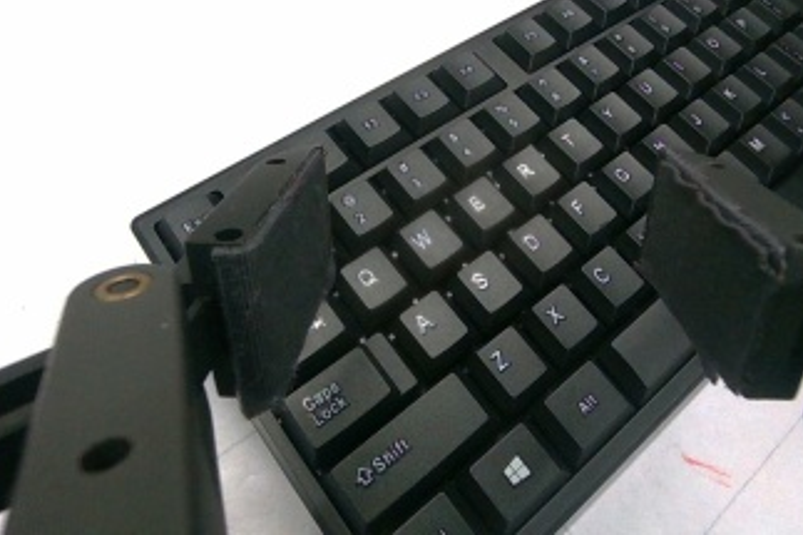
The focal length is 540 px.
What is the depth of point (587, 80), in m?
0.178
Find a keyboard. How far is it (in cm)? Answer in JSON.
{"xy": [498, 364], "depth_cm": 13.2}
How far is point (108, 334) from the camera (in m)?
0.065
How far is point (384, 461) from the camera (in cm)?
12.0
